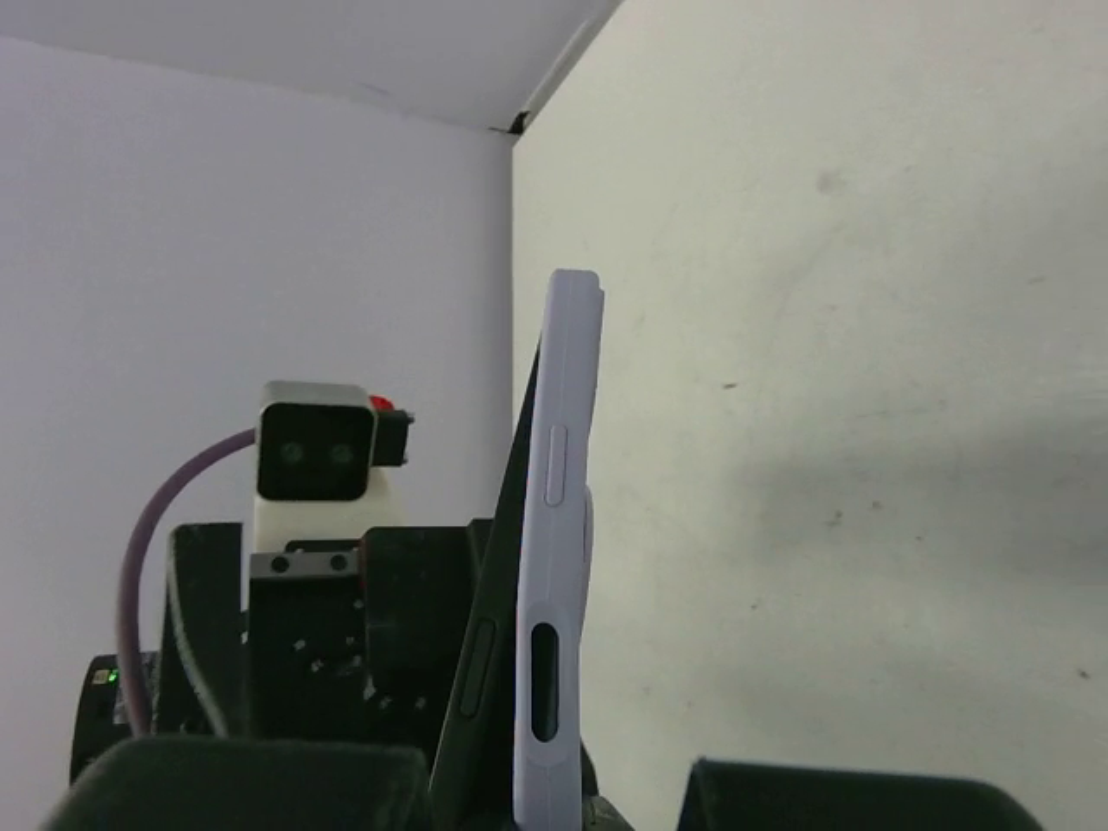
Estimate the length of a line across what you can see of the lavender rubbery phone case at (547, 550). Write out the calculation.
Real size ≈ 1.0 cm
Edge pixels: (522, 549), (590, 552)
Size in pixels = sqrt((590 - 522)^2 + (552 - 549)^2) = 68 px
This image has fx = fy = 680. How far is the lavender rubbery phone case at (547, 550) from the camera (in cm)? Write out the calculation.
Distance = focal length * real size / size in pixels = 680 * 1.0 / 68 = 10.0 cm
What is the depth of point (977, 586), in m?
0.266
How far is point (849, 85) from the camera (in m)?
0.305
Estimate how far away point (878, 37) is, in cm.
28.8
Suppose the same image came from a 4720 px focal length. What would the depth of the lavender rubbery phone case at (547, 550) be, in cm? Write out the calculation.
Distance = focal length * real size / size in pixels = 4720 * 1.0 / 68 = 69.4 cm
